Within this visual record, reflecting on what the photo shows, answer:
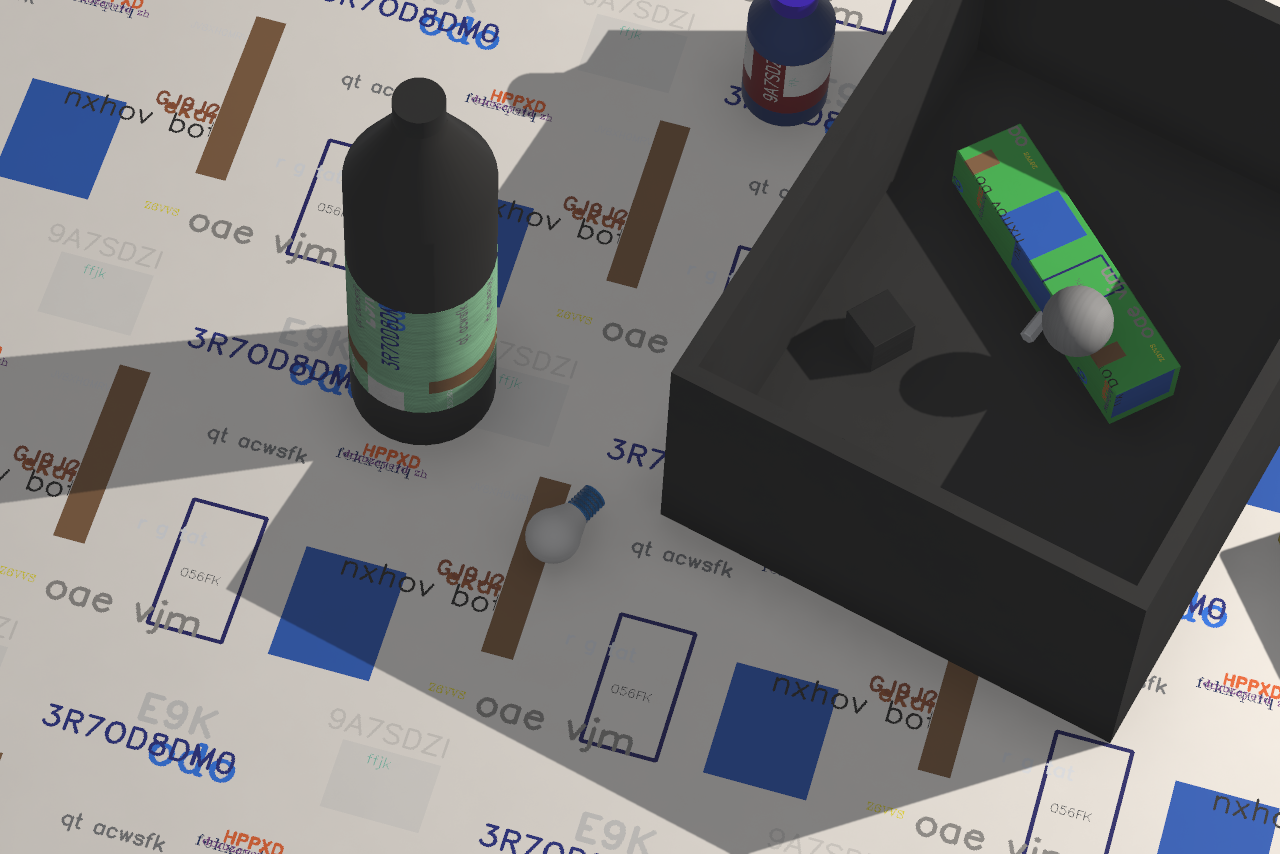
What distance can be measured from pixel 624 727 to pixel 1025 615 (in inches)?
9.71

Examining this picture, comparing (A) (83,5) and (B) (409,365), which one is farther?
(A) (83,5)

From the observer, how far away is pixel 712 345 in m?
2.729

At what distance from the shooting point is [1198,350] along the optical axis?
2.929 meters

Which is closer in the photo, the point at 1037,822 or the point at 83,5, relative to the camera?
the point at 1037,822

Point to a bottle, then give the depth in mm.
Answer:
(421, 269), 2705 mm

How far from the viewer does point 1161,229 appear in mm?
2970

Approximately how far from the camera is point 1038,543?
2672 mm

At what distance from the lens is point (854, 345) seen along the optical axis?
291.7 centimetres

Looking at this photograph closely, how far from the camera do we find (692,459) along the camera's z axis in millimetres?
2789

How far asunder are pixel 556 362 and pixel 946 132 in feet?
0.965

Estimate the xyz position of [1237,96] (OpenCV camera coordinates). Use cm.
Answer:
(36.3, -20.1, 292.6)

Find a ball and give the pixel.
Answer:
[1077, 321]

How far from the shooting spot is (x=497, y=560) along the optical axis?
2847 mm

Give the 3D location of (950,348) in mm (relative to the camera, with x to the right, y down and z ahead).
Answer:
(189, -48, 2924)

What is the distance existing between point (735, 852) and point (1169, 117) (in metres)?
0.560

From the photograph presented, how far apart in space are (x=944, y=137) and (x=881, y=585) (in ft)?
1.132

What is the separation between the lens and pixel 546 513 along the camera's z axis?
2829 mm
